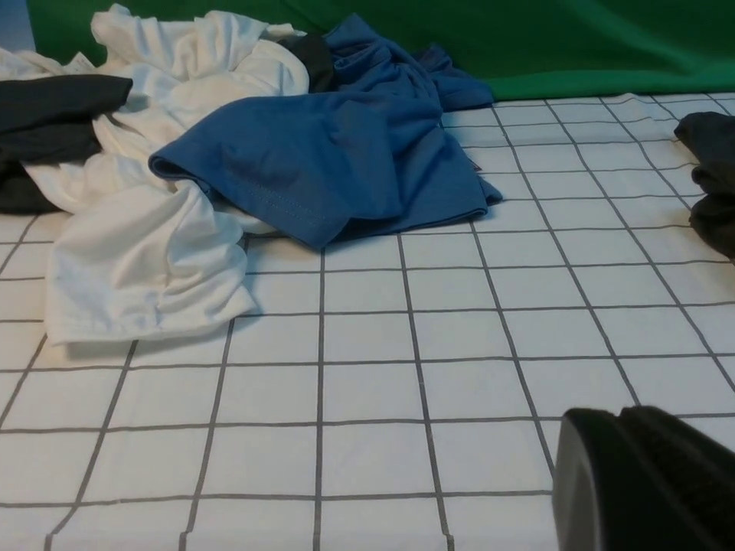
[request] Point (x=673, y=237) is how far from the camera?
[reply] about 44.9 cm
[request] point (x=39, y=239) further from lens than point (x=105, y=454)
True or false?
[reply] true
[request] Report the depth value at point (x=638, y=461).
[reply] about 9.7 cm
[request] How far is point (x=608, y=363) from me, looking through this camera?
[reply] about 35.2 cm
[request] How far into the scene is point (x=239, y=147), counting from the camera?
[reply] about 43.2 cm
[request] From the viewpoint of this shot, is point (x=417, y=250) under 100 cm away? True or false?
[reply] true
